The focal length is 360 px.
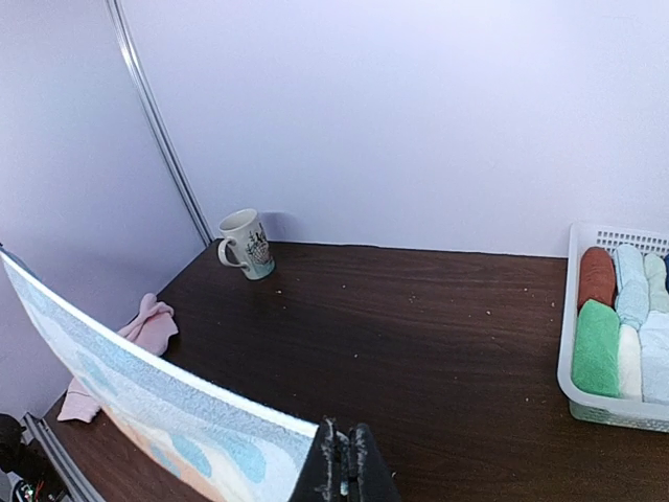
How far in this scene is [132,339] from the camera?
65.5 cm

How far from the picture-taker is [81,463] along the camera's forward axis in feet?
1.406

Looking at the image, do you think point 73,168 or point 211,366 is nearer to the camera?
point 211,366

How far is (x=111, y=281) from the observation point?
77.2 centimetres

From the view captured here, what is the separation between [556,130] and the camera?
466 mm

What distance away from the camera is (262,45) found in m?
0.601

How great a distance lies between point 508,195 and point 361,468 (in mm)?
598

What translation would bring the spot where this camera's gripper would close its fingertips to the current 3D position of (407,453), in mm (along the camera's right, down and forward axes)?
(81, 197, 290)

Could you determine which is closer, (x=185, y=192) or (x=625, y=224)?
(x=625, y=224)

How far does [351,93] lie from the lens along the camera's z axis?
0.591 m

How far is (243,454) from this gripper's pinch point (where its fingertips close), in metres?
0.085

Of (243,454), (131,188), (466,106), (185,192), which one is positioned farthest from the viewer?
(185,192)

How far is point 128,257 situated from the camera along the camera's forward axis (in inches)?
32.02

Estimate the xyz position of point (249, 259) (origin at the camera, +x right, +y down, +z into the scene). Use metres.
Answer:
(-0.194, 0.024, 0.745)

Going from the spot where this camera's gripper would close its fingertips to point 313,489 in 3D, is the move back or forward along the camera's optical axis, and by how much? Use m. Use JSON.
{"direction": "back", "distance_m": 0.032}

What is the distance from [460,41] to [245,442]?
563 mm

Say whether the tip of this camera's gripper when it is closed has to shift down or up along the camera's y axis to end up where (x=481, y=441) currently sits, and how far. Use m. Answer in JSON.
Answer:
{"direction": "down", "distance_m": 0.181}

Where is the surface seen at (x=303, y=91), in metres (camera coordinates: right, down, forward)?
(-0.068, -0.298, 0.628)

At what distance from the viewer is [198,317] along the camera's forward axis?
28.13 inches

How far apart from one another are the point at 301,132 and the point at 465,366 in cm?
52.5

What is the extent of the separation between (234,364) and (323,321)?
6.91 inches

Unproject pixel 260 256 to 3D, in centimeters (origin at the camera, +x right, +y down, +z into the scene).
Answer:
(-17.1, 1.8, 75.7)

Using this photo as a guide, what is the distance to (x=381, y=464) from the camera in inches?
2.70

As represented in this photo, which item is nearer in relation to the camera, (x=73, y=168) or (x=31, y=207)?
(x=31, y=207)

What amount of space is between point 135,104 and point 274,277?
1.960ft

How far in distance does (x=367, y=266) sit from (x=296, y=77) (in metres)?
0.398

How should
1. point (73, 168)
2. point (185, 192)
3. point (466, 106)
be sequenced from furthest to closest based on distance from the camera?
point (185, 192), point (73, 168), point (466, 106)
